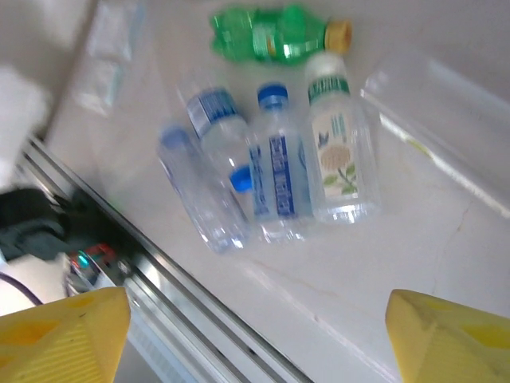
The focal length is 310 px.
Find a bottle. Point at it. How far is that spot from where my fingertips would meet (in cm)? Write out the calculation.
Where the fingertips would meet: pixel (257, 303), depth ≈ 9.4 cm
Bottle: pixel (285, 35), depth ≈ 30.7 cm
Ahead = object depth - fingertip depth = 30.7 - 9.4 = 21.3 cm
Right of the fingertips ≈ 3.0 cm
Down from the fingertips ≈ -18.7 cm
Straight-line distance = √(ahead² + right² + down²) = √(21.3² + 3.0² + (-18.7)²) = 28.5 cm
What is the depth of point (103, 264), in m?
0.458
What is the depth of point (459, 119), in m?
0.234
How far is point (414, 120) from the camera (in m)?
0.248
